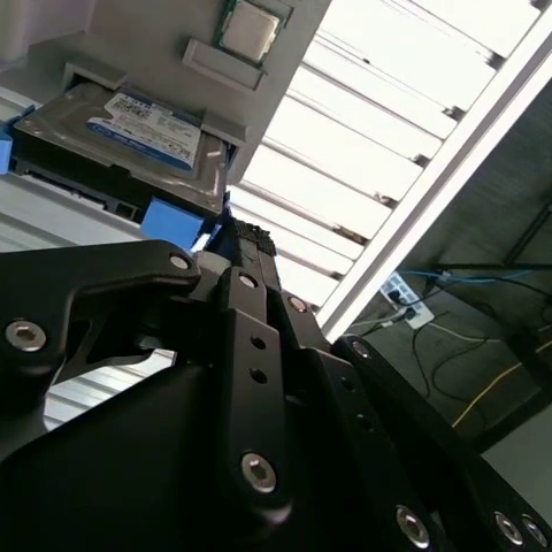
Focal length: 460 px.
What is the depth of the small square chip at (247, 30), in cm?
30.1
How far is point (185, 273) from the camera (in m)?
0.110
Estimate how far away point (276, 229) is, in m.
0.394
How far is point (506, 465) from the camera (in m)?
1.632
